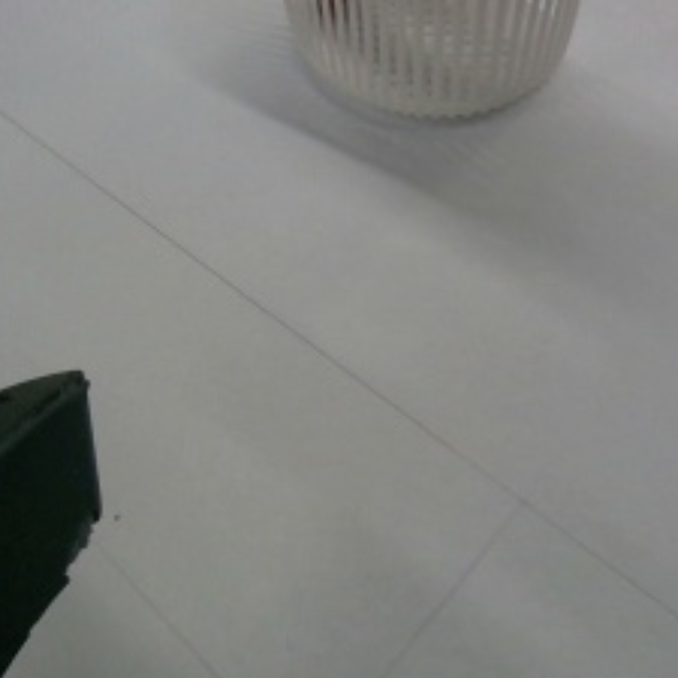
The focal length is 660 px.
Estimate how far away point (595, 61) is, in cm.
28.5
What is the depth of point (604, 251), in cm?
23.4
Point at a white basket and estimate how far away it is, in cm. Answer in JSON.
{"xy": [432, 58], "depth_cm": 24.4}
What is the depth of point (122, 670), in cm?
17.8
